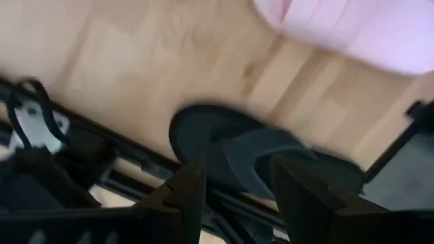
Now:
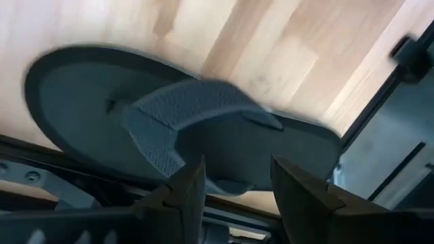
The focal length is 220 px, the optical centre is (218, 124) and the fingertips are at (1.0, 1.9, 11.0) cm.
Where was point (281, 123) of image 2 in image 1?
[318, 157]
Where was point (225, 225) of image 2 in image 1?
[269, 226]
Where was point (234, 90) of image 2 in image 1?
[287, 136]
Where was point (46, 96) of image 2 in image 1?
[180, 133]
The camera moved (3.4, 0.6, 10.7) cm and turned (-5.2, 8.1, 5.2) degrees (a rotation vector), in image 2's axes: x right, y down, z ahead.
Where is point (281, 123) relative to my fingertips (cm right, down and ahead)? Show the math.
Match in image 1: (318, 157)
Lens distortion: small
With the camera's turn undone = (318, 157) rotated by (5.2, -8.1, -5.2) degrees = (283, 128)
Disparity in y = 128 - 123 = 5 px, too small to triangulate
Depth by eye ≈ 20.1 cm
Right of the camera = (x - centre x) · depth / focal length = (281 - 218) · 20.1 / 220 = 5.8 cm
Down from the camera = (y - centre y) · depth / focal length = (123 - 124) · 20.1 / 220 = -0.1 cm
Offset = (right, down, depth) - fingertips = (5.8, -0.1, 20.1) - (1.0, 1.9, 11.0) = (4.8, -2.0, 9.1) cm
Between the fingers? no
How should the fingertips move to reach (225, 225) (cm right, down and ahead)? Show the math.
Match in image 1: (269, 226)
Lens distortion: small
With the camera's turn undone = (269, 226) rotated by (5.2, -8.1, -5.2) degrees = (243, 197)
Disparity in y = 197 - 225 = -28 px
Pixels from centre = 197 - 124 = 73 px
Depth = (focal length · move down - pixels from centre · move ahead) / disparity = (220 · 0.6 - 73 · 10.7) / (-28) = (132 - 781.1) / (-28) = -649.1 / (-28) = 23.2 cm
Right of the camera ≈ 0.7 cm
Down from the camera ≈ 10.8 cm
Offset = (right, down, depth) - fingertips = (0.7, 10.8, 23.2) - (1.0, 1.9, 11.0) = (-0.3, 8.9, 12.2) cm
Between the fingers? no
